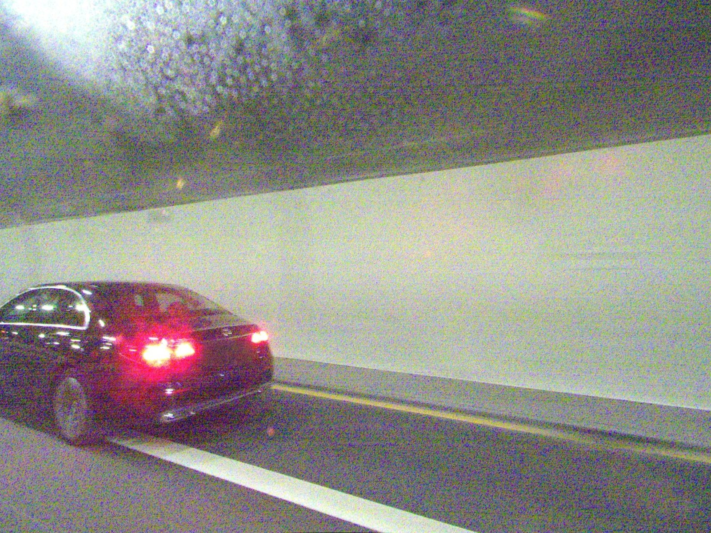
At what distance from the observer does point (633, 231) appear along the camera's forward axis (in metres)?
5.59

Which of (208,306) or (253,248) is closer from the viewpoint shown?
(208,306)

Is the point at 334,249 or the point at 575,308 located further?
the point at 334,249

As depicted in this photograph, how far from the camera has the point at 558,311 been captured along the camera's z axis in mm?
5952

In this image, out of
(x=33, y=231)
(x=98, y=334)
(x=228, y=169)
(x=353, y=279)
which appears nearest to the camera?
(x=98, y=334)

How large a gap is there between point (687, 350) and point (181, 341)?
5.54 metres

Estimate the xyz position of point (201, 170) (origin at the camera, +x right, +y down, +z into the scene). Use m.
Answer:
(-3.12, -1.88, 8.73)

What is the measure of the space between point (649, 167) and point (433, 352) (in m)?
3.55

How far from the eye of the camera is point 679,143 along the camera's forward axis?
5193 mm

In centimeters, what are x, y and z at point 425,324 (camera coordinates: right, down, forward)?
(107, 87, 681)

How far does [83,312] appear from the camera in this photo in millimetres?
4523

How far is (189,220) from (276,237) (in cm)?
240

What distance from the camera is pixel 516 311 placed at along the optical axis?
621cm

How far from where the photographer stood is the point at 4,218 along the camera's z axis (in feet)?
43.9

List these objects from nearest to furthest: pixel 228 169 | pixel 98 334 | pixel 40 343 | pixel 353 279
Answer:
pixel 98 334, pixel 40 343, pixel 353 279, pixel 228 169

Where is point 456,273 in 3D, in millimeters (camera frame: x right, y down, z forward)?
(1514, 106, 6659)

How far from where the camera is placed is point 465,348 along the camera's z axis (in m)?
6.44

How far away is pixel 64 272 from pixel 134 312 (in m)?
10.7

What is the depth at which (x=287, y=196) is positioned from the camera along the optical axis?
8.01m

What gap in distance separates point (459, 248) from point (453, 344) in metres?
1.38

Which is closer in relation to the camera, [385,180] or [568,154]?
[568,154]

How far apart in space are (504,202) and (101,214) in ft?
32.0

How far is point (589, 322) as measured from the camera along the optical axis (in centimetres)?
575
